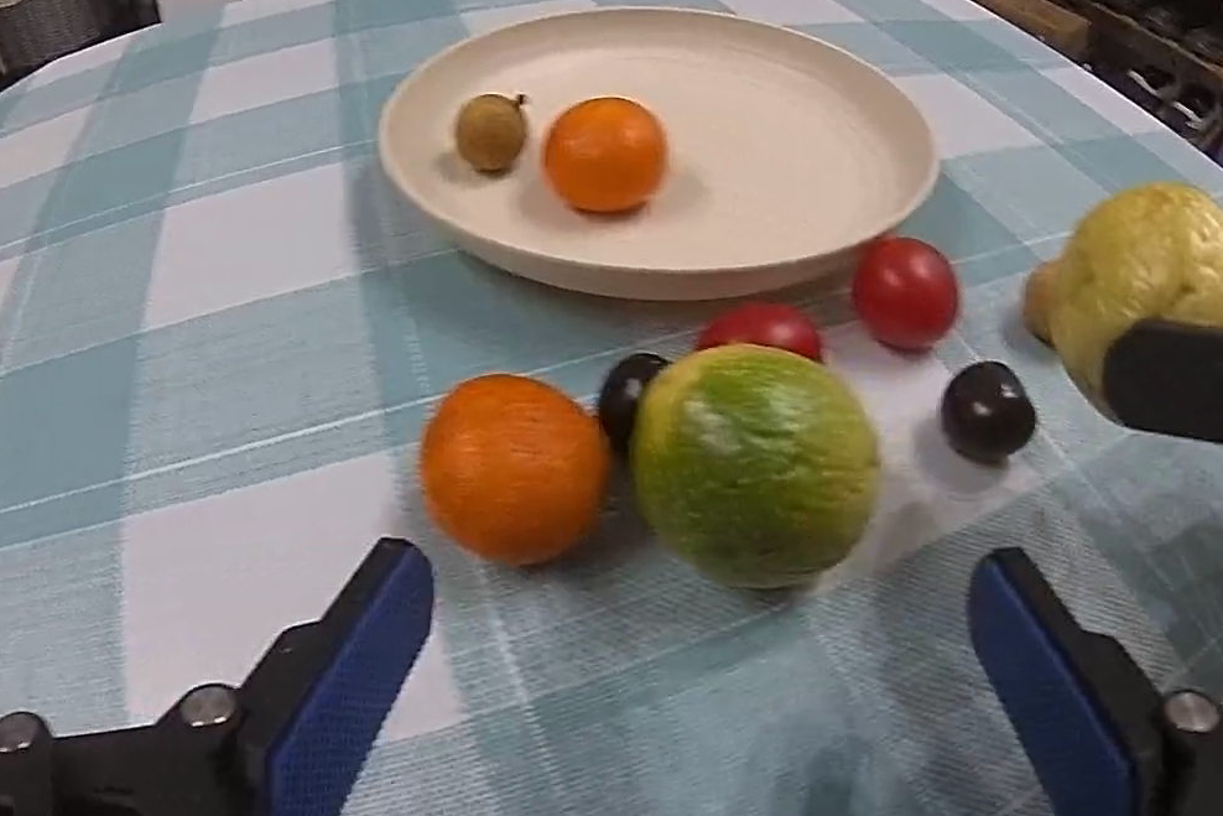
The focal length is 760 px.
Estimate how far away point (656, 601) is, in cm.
15.6
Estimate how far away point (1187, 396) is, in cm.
10.7
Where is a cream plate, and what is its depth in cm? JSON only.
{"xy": [796, 155], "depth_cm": 28.7}
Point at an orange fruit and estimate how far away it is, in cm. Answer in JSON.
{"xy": [515, 462], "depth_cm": 14.1}
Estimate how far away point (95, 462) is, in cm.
16.1
